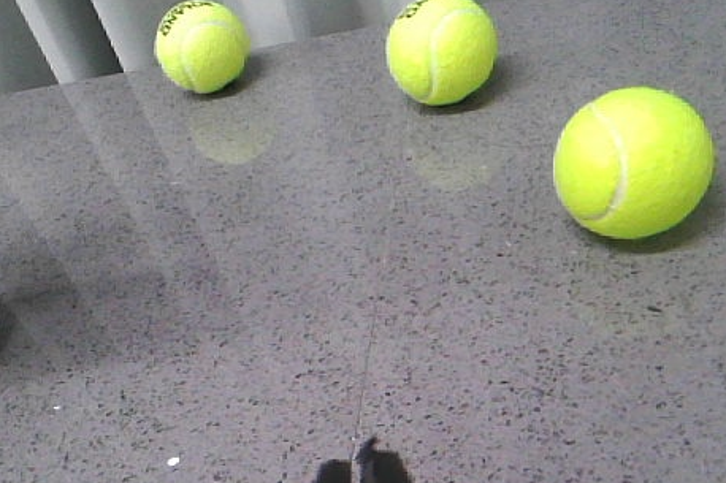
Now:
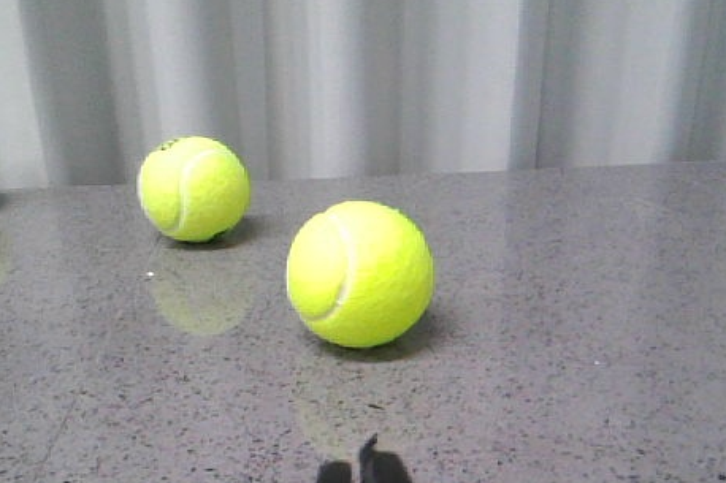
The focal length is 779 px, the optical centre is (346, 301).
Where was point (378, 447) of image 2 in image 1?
[660, 357]
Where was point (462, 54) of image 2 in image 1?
out of view
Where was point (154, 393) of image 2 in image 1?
[441, 298]
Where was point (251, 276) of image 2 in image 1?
[508, 145]
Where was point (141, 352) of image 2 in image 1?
[421, 250]
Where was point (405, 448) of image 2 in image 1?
[689, 359]
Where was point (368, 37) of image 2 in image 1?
out of view
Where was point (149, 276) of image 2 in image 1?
[410, 153]
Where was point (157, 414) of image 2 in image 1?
[448, 321]
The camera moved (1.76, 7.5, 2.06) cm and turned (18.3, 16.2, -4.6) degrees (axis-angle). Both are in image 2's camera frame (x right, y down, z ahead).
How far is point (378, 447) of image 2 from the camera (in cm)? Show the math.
In image 1: (660, 357)
Lens distortion: small
With the camera's turn undone = (660, 357) rotated by (-18.3, -16.2, 4.6) degrees = (422, 627)
Shift in y = 627 - 447 = 180 px
Pixels from centre = 627 - 301 = 326 px
Depth = (focal length * move down - pixels from centre * move ahead) / shift = (779 * 7.5 - 326 * 2.06) / 180 = (5842.5 - 671.56) / 180 = 5170.94 / 180 = 28.7 cm
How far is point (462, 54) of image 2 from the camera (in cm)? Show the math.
In image 1: out of view, so can't triangulate
Depth by eye ≈ 62.4 cm
